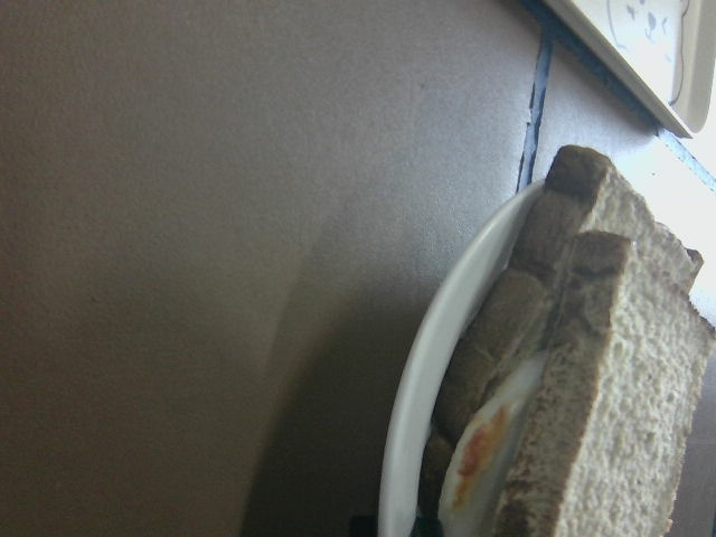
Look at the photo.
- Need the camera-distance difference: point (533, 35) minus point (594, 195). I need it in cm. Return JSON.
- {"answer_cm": 6.0}
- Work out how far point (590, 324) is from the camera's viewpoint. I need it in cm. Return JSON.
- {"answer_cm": 14.6}
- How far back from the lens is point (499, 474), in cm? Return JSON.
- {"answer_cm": 14.4}
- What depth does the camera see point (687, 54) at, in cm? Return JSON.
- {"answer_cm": 32.6}
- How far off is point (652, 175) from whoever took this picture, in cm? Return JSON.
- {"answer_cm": 30.6}
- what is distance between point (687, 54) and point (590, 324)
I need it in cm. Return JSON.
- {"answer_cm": 27.6}
